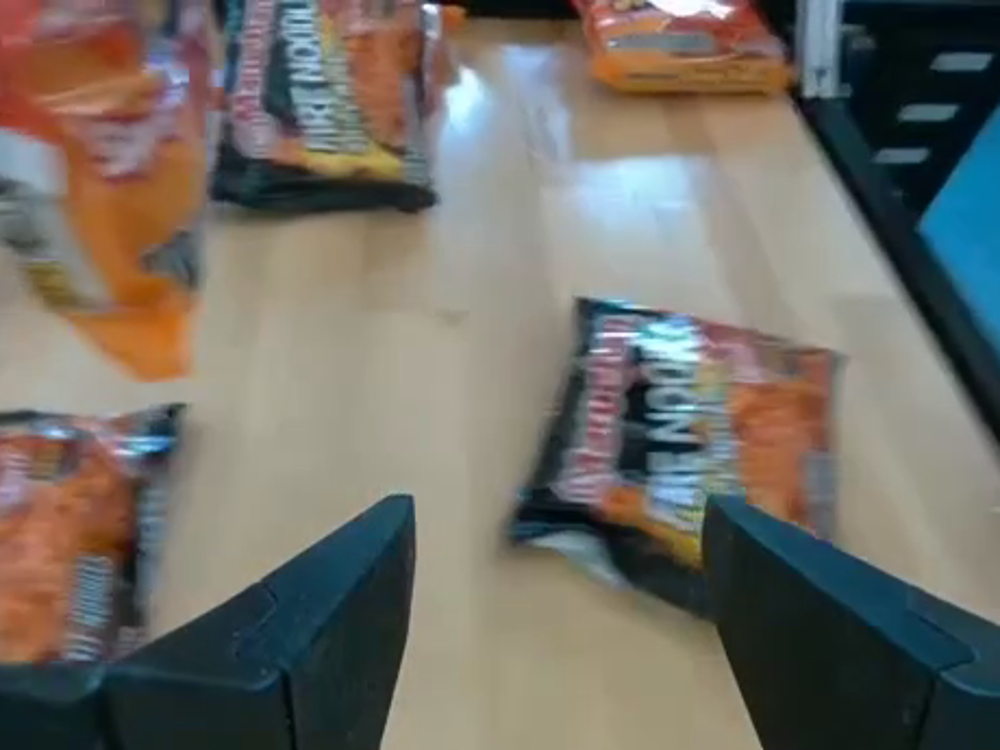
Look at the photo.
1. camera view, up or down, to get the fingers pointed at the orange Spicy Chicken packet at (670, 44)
up
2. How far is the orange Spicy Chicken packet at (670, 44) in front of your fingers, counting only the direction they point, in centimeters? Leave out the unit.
40.2
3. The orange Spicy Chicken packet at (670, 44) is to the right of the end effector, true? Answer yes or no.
yes
